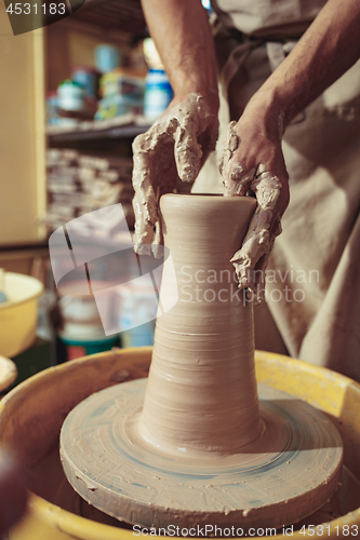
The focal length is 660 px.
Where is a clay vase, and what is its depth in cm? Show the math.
Location: (203, 333)
Opposite edges: (199, 449), (205, 197)
Span in pixels = sqrt((205 - 199)**2 + (449 - 197)**2) = 252 px
Real span ~ 27.5 cm
Depth = focal length * real span / span in pixels = 660 * 27.5 / 252 = 72.0 cm
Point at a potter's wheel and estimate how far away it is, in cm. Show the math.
Location: (210, 483)
Opposite edges: (63, 459), (340, 472)
Span in pixels = sqrt((340 - 63)**2 + (472 - 459)**2) = 277 px
Real span ~ 28.7 cm
Depth = focal length * real span / span in pixels = 660 * 28.7 / 277 = 68.4 cm
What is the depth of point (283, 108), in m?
0.764
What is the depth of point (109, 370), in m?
0.937
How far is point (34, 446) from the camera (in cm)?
81.2
